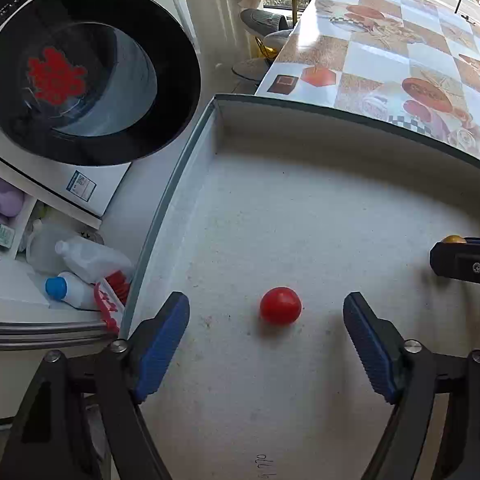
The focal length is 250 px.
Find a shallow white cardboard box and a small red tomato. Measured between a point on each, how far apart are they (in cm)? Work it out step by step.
Shallow white cardboard box: at (345, 121), depth ≈ 13.7 cm
Small red tomato: at (279, 306), depth ≈ 11.8 cm
Gap across the image ≈ 11.0 cm
Depth gap = 13.7 − 11.8 = 1.9 cm
Distance = √(gap across the image² + depth gap²) = √(11.0² + 1.9²) = 11.2 cm
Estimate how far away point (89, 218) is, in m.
0.725
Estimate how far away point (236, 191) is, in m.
0.154
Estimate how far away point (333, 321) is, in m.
0.125
